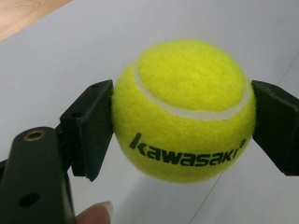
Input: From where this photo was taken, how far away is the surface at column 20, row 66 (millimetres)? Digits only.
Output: 252
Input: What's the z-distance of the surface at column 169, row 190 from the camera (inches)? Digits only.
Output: 7.6
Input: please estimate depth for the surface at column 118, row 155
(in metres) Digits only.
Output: 0.207
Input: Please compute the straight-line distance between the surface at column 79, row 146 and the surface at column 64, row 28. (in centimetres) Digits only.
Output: 25.1
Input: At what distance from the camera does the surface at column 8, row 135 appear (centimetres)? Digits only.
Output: 21.5
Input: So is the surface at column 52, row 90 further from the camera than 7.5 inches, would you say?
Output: Yes
